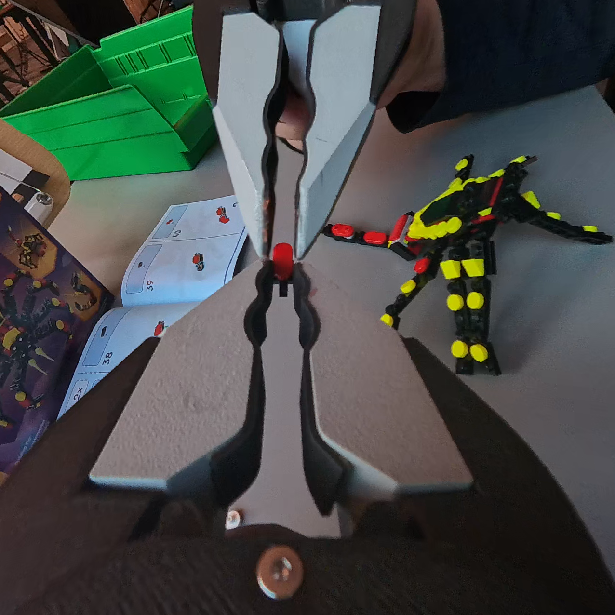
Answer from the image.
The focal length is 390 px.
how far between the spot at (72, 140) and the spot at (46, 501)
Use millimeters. approx. 505 millimeters
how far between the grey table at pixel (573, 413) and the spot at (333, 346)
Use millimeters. approx. 139 millimeters
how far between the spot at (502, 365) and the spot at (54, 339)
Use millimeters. approx. 281 millimeters
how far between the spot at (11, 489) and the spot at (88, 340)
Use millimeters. approx. 247 millimeters
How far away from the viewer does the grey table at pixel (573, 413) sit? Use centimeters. approx. 17.5 centimeters
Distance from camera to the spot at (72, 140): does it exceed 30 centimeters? yes
